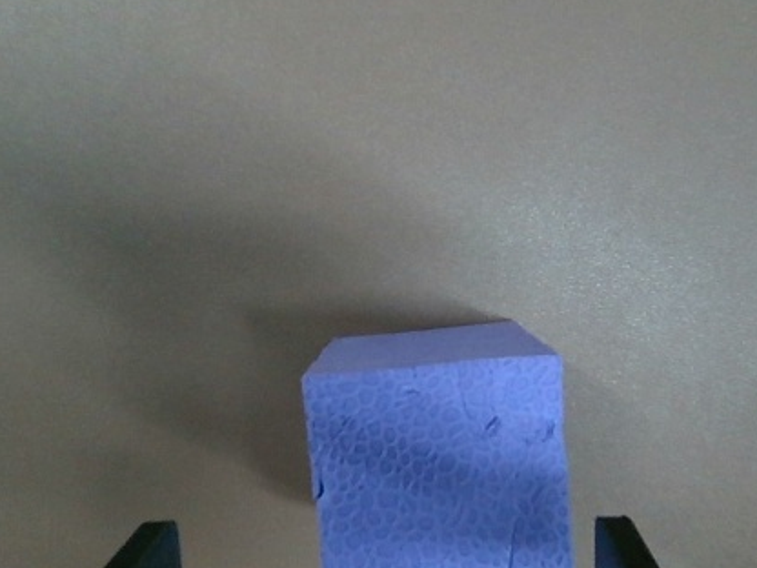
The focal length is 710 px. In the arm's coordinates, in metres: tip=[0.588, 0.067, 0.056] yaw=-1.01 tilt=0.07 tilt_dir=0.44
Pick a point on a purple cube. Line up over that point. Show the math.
Purple cube: pixel (439, 463)
Where the gripper would land: (389, 521)
Error right in the picture ≈ 0.011 m
Error up in the picture ≈ 0.014 m
Picture right, in the arm's axes = (cos(yaw), sin(yaw)) = (cos(-1.01), sin(-1.01)) = (0.532, -0.847)
Picture up, in the arm's axes = (-sin(yaw), cos(yaw)) = (0.847, 0.532)
Move = error right · picture right + error up · picture up = 0.011 · (0.532, -0.847) + 0.014 · (0.847, 0.532) = (0.018, -0.002) m
Target = tip + move = (0.588, 0.067) + (0.018, -0.002) = (0.606, 0.065) m
Distance to move = √(0.018² + (-0.002)²) = 0.018 m
Lined up already (within 0.02 m)? 0.018 < 0.02, so yes
